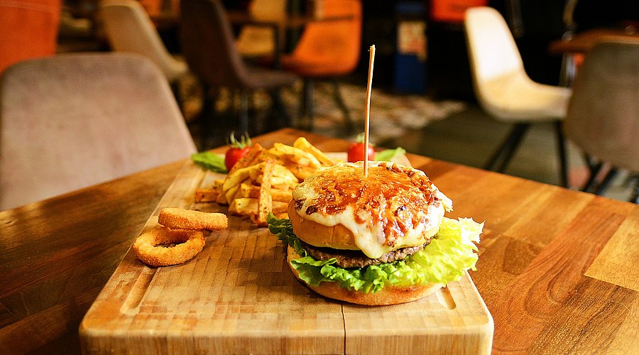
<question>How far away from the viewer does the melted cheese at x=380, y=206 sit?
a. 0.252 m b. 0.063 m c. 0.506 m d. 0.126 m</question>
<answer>c</answer>
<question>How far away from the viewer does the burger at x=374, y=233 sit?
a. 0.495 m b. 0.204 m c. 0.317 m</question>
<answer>a</answer>
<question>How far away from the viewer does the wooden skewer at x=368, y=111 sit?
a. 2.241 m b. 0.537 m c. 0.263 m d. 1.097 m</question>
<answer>b</answer>
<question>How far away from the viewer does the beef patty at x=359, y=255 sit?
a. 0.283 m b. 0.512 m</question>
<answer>b</answer>
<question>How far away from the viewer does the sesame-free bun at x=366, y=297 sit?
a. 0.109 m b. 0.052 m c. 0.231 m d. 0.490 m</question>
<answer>d</answer>
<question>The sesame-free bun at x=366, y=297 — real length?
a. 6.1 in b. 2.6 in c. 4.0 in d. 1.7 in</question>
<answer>c</answer>
